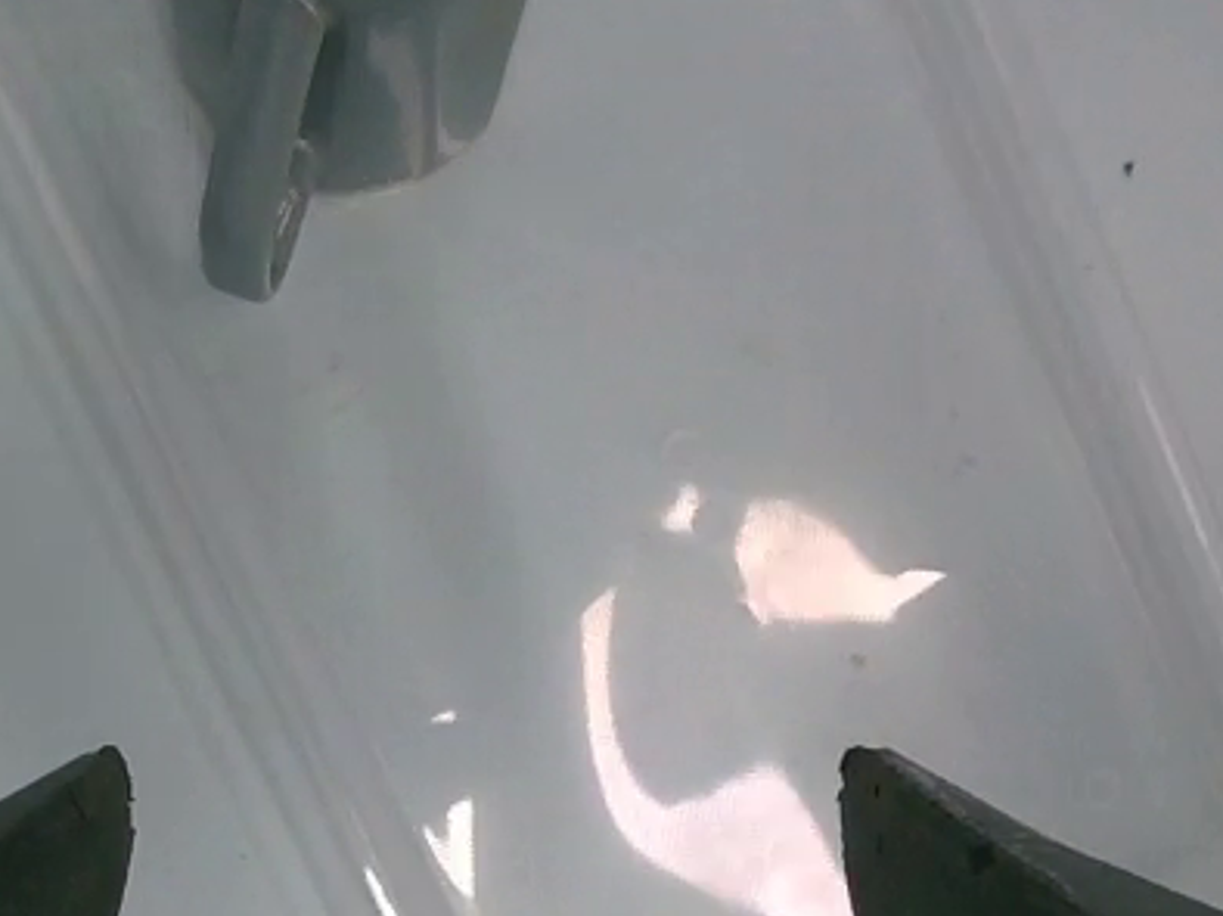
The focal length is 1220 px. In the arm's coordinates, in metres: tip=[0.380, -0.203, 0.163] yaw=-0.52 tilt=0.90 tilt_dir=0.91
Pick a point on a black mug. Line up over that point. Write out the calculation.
Black mug: at (346, 10)
Going straight down, the gripper lands at: (389, 710)
Error right in the picture ≈ -0.013 m
Error up in the picture ≈ 0.126 m
Picture right, in the arm's axes = (cos(yaw), sin(yaw)) = (cos(-0.52), sin(-0.52)) = (0.868, -0.497)
Picture up, in the arm's axes = (-sin(yaw), cos(yaw)) = (0.497, 0.868)
Move = error right × picture right + error up × picture up = -0.013 × (0.868, -0.497) + 0.126 × (0.497, 0.868) = (0.051, 0.116) m
Target = tip + move = (0.380, -0.203) + (0.051, 0.116) = (0.431, -0.087) m
Distance to move = √(0.051² + 0.116²) = 0.127 m
Lined up already (within 0.02 m)? 0.127 ≥ 0.02, so no
